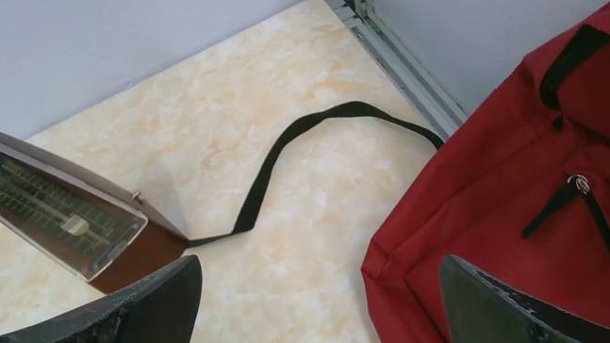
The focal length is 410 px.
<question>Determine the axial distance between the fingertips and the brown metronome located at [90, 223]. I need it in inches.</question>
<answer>5.2 in</answer>
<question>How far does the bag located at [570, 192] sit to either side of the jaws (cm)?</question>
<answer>right by 16.7 cm</answer>
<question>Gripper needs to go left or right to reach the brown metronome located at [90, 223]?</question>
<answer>left</answer>
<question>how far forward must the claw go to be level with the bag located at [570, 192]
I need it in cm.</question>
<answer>10.4 cm</answer>
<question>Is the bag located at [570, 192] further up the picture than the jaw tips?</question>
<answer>yes</answer>
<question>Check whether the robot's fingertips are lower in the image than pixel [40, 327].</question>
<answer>no</answer>
